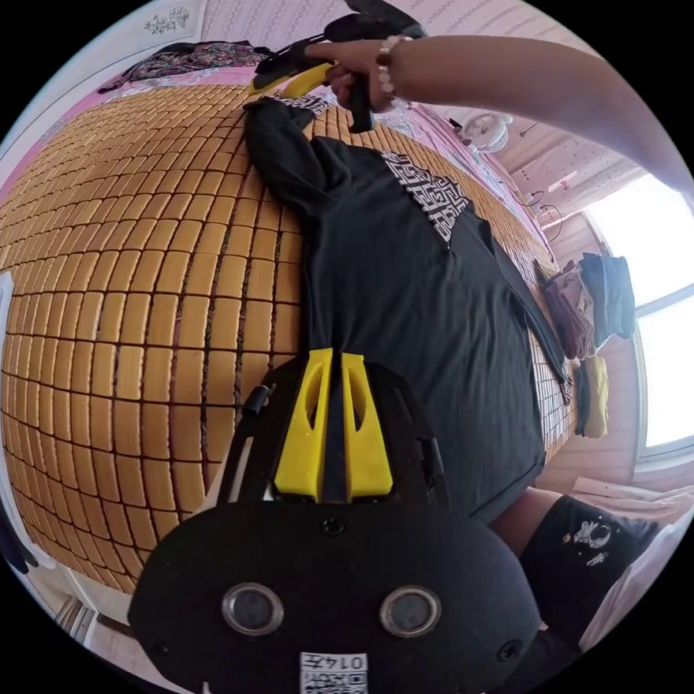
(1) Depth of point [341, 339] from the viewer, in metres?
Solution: 0.175
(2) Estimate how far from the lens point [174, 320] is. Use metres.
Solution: 0.124
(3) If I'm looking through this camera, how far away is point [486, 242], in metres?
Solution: 0.359
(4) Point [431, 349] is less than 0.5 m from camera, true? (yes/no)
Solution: Yes.
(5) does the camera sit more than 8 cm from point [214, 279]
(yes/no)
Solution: Yes.
